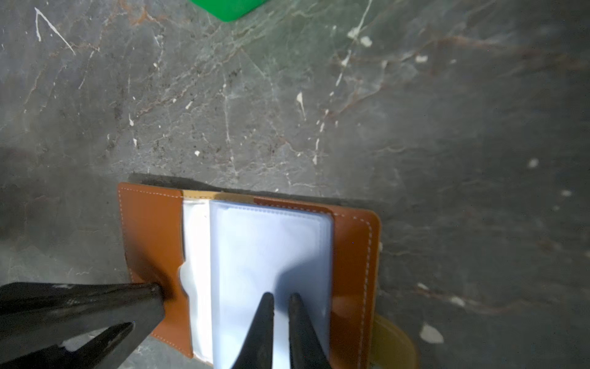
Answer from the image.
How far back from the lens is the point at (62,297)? 10.9 centimeters
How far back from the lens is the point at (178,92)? 12.1 centimeters
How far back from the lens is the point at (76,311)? 10.1 centimeters
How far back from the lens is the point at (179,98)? 12.1 centimeters
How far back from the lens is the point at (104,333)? 12.1 centimeters
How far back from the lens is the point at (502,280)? 7.2 centimeters
